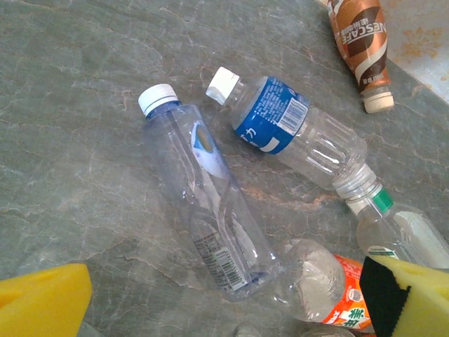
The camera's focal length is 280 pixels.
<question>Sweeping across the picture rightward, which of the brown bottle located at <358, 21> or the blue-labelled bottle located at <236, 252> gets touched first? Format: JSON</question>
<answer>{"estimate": "the blue-labelled bottle"}</answer>
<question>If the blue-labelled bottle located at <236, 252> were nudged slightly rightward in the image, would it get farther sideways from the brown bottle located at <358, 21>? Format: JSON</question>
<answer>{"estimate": "no"}</answer>
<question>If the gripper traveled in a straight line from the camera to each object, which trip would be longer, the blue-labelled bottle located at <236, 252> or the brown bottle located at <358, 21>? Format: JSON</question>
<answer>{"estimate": "the brown bottle"}</answer>
